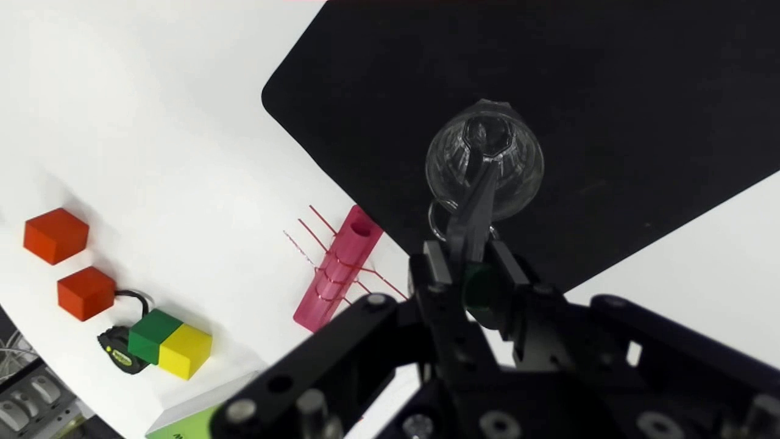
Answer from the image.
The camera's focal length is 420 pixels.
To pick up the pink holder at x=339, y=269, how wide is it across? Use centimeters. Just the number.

4.4

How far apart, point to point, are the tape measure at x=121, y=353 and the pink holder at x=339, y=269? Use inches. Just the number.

16.2

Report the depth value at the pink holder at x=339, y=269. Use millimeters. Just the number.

472

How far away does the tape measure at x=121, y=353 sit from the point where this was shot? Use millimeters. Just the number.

635

